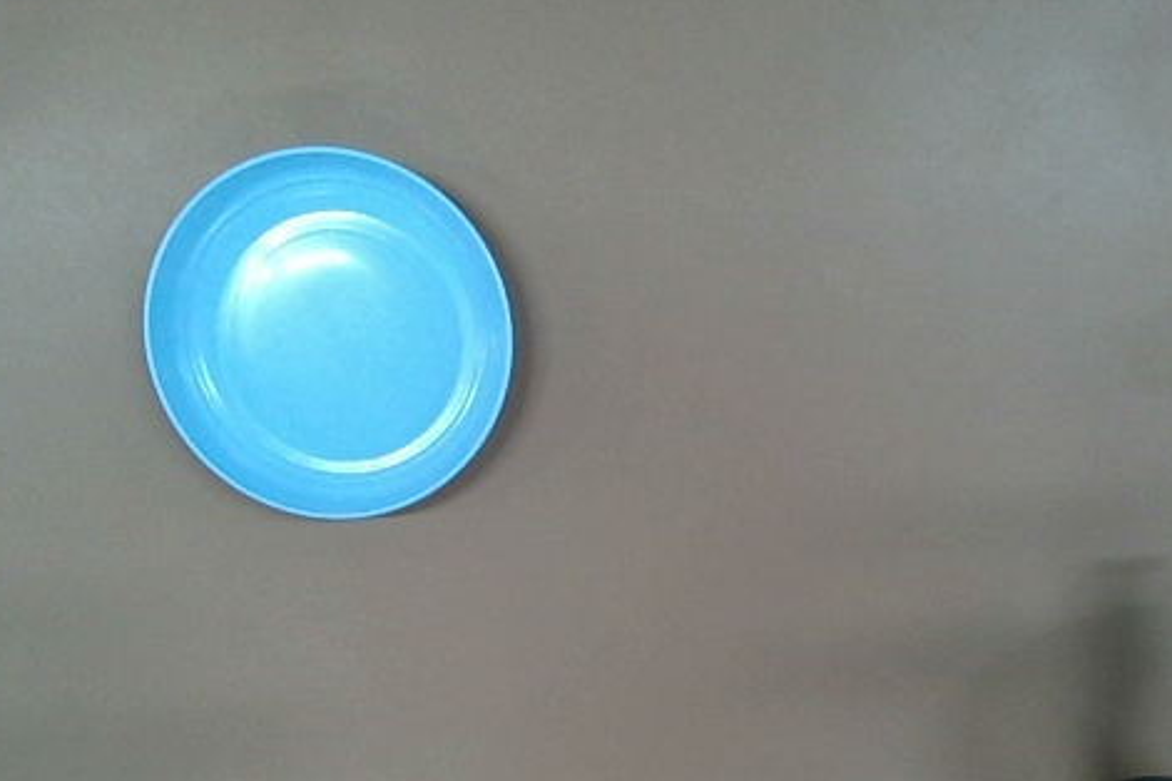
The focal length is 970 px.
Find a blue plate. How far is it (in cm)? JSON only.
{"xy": [324, 302], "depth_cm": 53.7}
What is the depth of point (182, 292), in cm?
52.8
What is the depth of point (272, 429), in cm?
55.2
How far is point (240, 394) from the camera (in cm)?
54.7
